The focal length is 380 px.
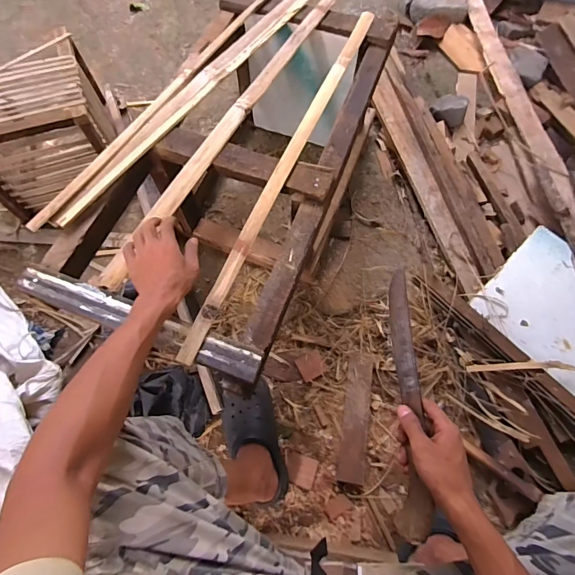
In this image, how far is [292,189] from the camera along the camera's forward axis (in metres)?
0.688

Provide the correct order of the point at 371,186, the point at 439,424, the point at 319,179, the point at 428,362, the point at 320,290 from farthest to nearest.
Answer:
the point at 371,186, the point at 320,290, the point at 428,362, the point at 319,179, the point at 439,424

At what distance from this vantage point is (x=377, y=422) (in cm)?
87.2

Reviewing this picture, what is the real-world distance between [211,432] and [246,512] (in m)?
0.184

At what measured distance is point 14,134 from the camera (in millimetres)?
831

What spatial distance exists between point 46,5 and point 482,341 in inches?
74.78

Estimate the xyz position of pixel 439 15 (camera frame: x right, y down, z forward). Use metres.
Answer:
(0.510, -0.913, 1.287)

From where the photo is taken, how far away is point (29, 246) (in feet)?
3.448

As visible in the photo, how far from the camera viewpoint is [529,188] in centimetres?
107.4

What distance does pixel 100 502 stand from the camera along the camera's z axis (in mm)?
416

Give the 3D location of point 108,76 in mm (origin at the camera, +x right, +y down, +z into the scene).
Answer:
(-598, -706, 1282)

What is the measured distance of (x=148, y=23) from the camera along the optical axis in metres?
1.385

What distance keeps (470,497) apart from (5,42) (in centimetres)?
188.9

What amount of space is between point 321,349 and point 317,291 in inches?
5.95

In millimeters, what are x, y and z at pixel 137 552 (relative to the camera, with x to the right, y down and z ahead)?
(-162, 285, 412)

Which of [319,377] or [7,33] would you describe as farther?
[7,33]

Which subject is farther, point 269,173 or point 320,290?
point 320,290

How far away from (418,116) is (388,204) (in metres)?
0.279

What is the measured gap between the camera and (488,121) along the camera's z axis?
3.767 ft

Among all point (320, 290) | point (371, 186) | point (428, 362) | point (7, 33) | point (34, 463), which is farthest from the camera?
point (7, 33)

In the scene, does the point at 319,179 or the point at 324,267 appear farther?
the point at 324,267

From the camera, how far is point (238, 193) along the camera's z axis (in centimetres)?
110.5

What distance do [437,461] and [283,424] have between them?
474 mm
